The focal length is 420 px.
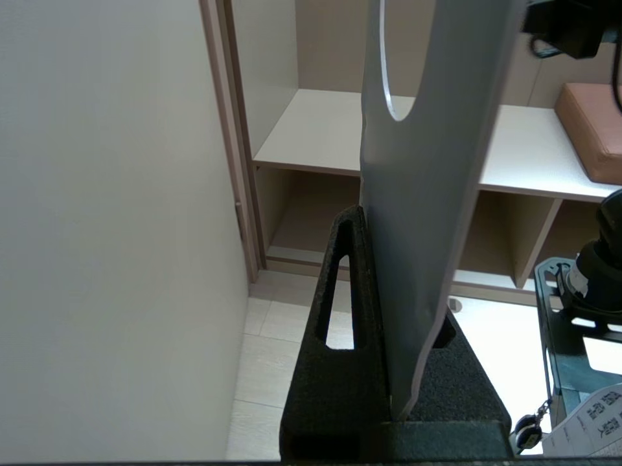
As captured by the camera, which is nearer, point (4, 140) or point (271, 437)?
point (4, 140)

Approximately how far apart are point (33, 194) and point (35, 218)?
1.9 cm

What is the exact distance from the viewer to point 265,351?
1.11 m

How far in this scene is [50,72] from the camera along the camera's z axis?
371 mm

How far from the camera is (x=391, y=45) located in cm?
126.4

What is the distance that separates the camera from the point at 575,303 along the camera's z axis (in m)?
0.55

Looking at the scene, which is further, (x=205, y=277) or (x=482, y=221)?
(x=482, y=221)

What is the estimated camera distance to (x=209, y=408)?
31.52 inches

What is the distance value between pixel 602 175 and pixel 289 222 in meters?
0.93

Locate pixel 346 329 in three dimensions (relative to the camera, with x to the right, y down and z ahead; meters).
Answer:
(0.098, 0.269, 1.162)

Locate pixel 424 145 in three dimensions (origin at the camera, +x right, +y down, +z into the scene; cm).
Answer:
(2.2, -1.7, 7.9)

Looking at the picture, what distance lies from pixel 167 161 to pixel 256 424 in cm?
65.0

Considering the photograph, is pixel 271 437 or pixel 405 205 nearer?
pixel 405 205

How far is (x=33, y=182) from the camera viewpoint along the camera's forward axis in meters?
0.34

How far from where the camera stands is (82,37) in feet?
1.39

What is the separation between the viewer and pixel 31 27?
1.149 ft

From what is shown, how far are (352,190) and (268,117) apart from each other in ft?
1.68

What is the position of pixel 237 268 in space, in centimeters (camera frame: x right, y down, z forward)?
(-18.8, 9.3, 109.6)

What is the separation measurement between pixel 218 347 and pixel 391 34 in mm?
1002

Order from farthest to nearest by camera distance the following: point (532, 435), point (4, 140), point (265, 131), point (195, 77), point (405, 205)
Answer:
point (265, 131), point (195, 77), point (532, 435), point (4, 140), point (405, 205)

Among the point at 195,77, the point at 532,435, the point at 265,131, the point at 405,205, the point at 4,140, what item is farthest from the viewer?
the point at 265,131

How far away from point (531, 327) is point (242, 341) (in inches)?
31.74

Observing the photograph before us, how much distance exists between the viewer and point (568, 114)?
1.16 m
